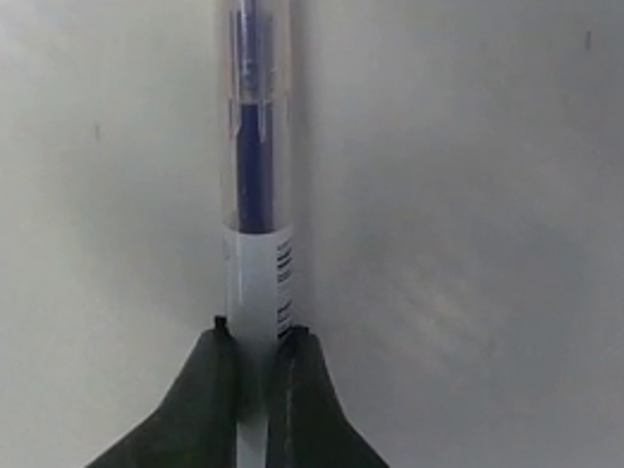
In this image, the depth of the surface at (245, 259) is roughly 138 mm.
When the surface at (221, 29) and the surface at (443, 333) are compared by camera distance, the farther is the surface at (443, 333).
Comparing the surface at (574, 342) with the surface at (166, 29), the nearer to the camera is the surface at (166, 29).
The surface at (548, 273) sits 144 mm from the camera.
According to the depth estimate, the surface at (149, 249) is 144 mm from the camera.
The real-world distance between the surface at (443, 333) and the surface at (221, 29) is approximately 60 mm.
